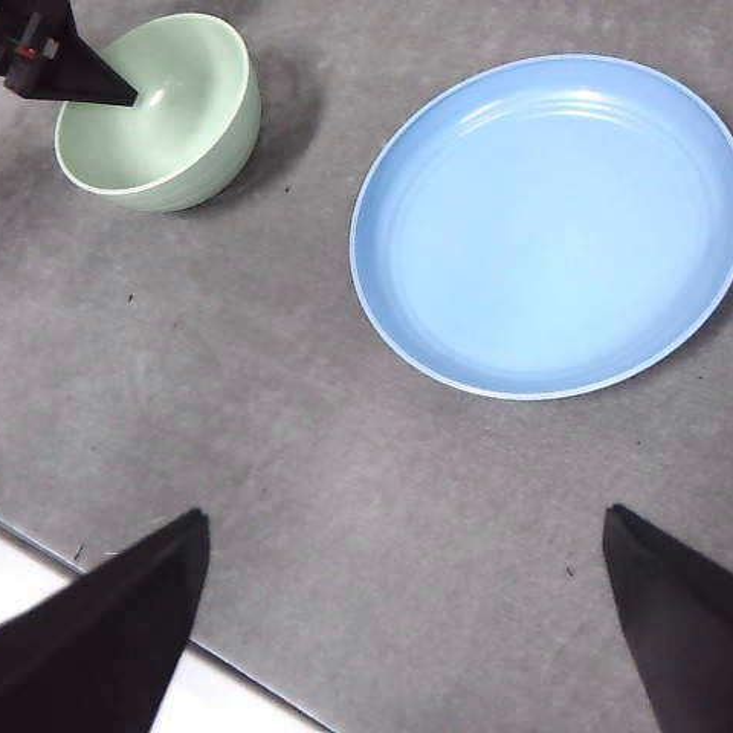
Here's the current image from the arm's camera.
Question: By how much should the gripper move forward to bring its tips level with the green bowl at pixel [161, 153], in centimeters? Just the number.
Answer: 38.5

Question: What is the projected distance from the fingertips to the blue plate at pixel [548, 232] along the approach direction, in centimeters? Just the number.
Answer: 26.9

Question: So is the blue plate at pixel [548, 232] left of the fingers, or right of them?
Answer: right

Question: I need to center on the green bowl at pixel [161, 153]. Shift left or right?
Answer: left

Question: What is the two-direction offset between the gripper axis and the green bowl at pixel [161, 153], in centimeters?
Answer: 16.6 left, then 3.6 up

